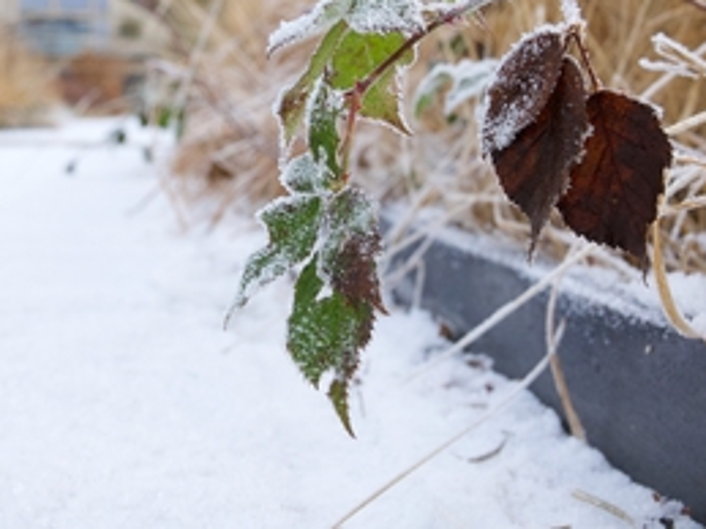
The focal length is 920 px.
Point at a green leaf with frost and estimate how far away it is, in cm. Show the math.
Pixel: (328, 336)
Opposite edges: (312, 263), (350, 434)
Size in the image = sqrt((350 - 312)**2 + (434 - 263)**2) = 175 px
Real size ~ 5.5 cm
Depth = focal length * real size / size in the image = 920 * 5.5 / 175 = 28.9 cm
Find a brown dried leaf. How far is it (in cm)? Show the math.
Pixel: (546, 151)
Opposite edges: (530, 254), (579, 66)
Size in the image = sqrt((579 - 530)**2 + (254 - 66)**2) = 194 px
Real size ~ 5.4 cm
Depth = focal length * real size / size in the image = 920 * 5.4 / 194 = 25.6 cm
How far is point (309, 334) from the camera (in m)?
0.288
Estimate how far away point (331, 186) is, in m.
0.291
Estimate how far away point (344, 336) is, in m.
0.285
